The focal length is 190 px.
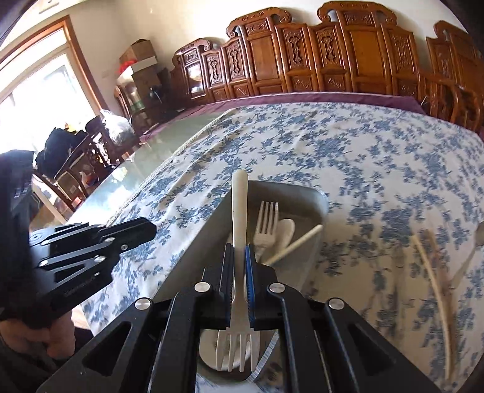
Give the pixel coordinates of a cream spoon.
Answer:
(284, 229)

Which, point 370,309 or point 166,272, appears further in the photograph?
point 166,272

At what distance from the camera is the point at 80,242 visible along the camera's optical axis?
0.408ft

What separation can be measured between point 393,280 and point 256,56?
1460 millimetres

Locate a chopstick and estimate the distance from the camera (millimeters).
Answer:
(300, 242), 194 millimeters

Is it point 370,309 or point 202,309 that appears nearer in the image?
point 202,309

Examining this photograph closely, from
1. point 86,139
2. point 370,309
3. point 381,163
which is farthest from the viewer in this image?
point 86,139

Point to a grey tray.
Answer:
(318, 199)

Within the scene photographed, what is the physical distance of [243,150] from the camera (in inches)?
16.67

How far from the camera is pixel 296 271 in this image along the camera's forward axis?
19.0 centimetres

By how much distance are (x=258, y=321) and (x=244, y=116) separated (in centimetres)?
61.0

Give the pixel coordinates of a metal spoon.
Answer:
[480, 235]

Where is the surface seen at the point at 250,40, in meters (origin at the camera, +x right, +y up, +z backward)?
(0.065, 1.142, -1.043)

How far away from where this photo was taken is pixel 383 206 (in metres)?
0.208

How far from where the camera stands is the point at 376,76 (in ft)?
2.434

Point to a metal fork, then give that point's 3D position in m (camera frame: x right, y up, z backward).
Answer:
(266, 223), at (0.030, -0.032, -0.226)

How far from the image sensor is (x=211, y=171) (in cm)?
40.1

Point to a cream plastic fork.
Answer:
(240,211)

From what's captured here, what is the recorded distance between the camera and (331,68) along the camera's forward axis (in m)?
0.882

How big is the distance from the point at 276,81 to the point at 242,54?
1.160ft

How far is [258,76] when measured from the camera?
118.9 cm

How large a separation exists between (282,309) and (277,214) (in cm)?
16.4

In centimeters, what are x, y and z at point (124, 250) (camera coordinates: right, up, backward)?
(-9.6, -4.3, -13.0)
